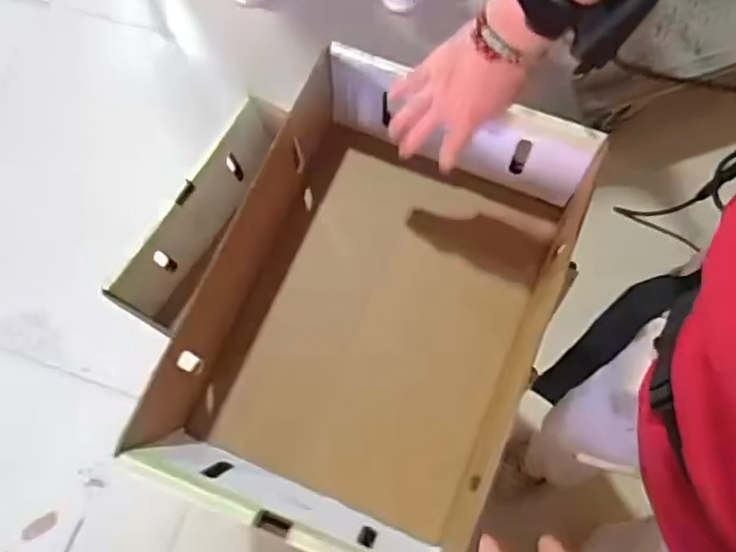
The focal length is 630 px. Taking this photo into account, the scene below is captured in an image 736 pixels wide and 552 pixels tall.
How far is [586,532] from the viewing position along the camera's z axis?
1043mm

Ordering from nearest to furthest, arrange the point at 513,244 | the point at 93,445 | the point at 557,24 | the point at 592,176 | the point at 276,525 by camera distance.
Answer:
the point at 557,24 → the point at 276,525 → the point at 592,176 → the point at 513,244 → the point at 93,445

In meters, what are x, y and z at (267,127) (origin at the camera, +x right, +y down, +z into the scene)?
(-0.122, -0.181, 0.774)

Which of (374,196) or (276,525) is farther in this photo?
(374,196)

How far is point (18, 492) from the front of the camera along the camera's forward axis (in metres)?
1.202

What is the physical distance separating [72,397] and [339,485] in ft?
2.877

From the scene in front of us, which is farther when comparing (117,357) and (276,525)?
(117,357)

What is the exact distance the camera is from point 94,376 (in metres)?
1.276

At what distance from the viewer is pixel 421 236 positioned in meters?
0.681

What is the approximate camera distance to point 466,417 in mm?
608

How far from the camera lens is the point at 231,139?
0.773m

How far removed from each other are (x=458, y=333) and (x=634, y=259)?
0.806 m

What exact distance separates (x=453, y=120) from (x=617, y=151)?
983mm

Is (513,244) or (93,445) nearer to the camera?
(513,244)

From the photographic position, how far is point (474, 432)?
601mm

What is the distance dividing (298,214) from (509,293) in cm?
24.0

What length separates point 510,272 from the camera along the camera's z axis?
655mm

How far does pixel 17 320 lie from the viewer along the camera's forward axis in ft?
4.429

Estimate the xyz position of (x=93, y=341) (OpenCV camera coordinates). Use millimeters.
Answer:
(-579, 138, 1323)

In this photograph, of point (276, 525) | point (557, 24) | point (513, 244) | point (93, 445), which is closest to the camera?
point (557, 24)

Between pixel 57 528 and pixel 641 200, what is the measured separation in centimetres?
135.3

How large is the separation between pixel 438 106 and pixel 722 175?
0.840 feet

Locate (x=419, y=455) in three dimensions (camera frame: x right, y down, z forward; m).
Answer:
(0.050, 0.173, 0.596)
